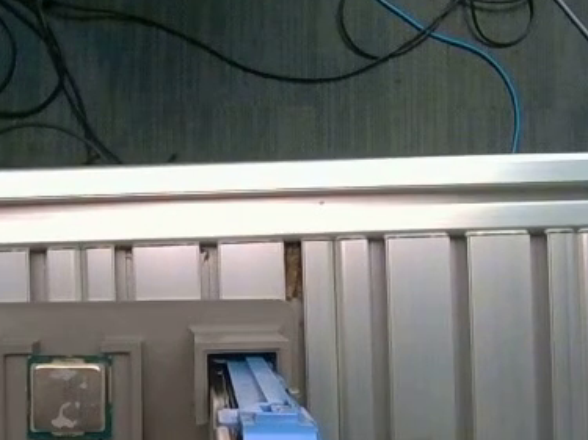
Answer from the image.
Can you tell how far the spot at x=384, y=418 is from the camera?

I'd estimate 29.6 cm.

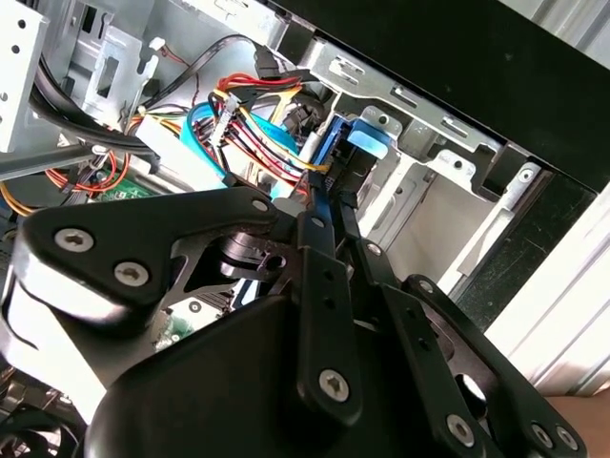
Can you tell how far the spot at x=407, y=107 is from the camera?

I'd estimate 14.3 cm.

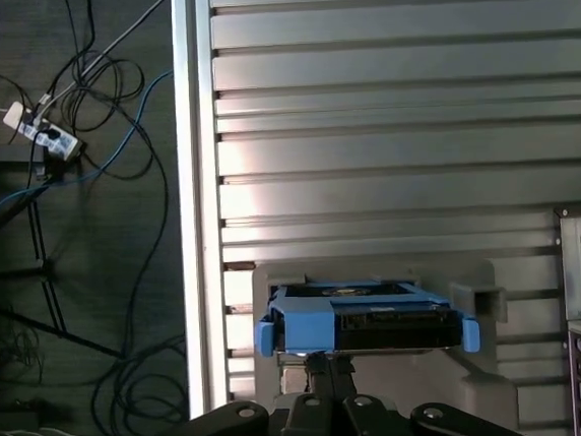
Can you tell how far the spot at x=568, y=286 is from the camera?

I'd estimate 34.7 cm.

